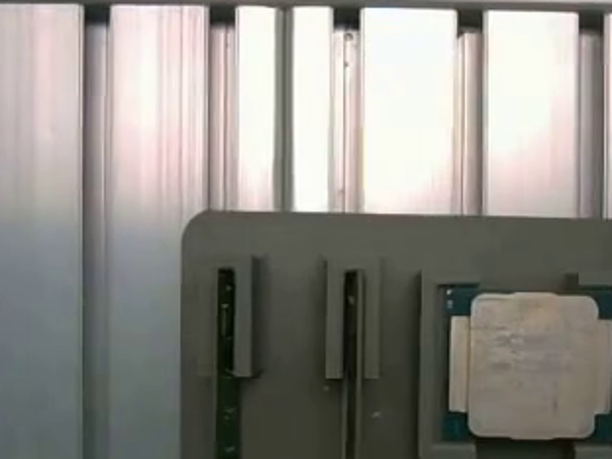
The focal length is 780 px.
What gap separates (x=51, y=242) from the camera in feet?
0.82

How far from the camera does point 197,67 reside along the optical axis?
0.833 ft

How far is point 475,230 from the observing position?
240mm

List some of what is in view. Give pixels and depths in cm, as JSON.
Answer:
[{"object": "silver processor", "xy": [532, 365], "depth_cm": 22.1}]

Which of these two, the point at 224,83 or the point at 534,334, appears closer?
the point at 534,334

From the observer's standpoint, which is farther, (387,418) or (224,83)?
(224,83)

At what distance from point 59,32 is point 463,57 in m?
0.13

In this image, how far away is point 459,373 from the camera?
8.75 inches

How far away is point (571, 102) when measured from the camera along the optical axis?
9.85 inches

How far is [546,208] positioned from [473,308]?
0.05 m

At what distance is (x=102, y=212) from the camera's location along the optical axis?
0.823 ft

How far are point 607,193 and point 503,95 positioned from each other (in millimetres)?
46

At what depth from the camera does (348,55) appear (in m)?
0.26

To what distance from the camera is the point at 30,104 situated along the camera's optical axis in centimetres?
25.4

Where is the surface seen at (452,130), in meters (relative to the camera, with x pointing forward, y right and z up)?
(0.250, 0.047, 0.031)

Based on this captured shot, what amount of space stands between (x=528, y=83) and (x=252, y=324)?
0.12m

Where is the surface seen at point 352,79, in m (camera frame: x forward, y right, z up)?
(0.255, 0.015, 0.047)
